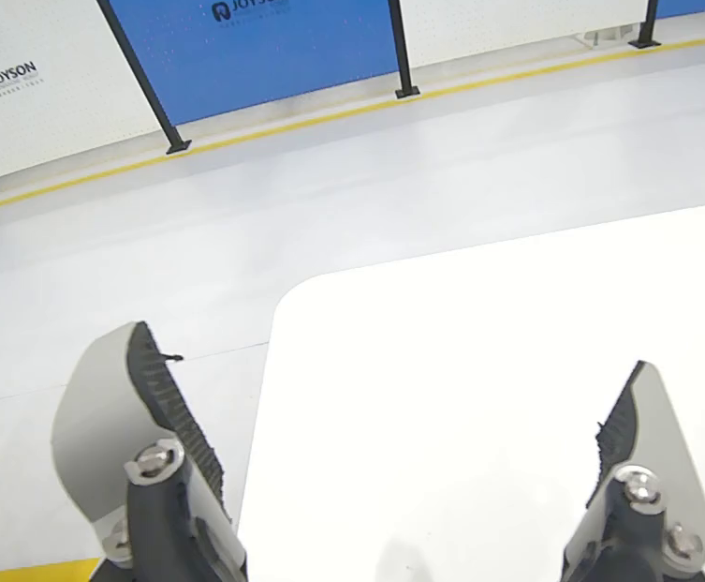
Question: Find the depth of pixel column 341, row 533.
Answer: Close to 0.261 metres.

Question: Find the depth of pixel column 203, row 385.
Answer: Close to 1.409 metres.

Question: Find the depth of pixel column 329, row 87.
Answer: Close to 2.789 metres.

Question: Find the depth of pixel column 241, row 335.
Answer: Close to 1.546 metres.

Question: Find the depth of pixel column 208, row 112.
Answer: Close to 2.967 metres.

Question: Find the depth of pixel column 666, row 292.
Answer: Close to 0.343 metres.

